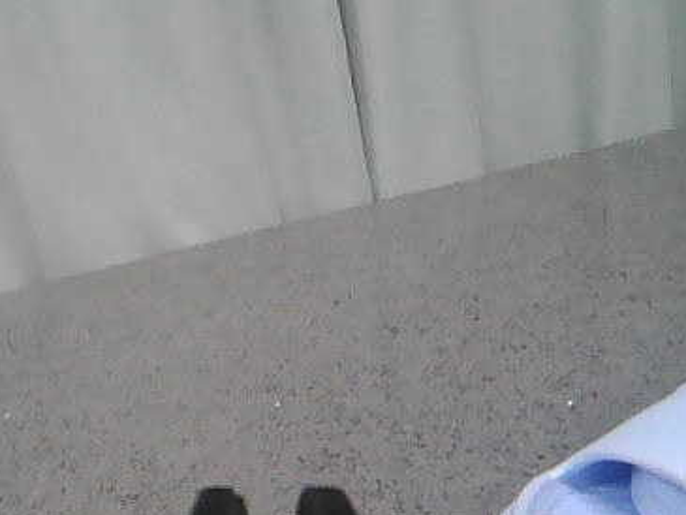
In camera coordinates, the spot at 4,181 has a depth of 58.7 centimeters.
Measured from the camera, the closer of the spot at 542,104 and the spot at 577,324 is the spot at 577,324.
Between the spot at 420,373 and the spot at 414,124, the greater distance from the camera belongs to the spot at 414,124.
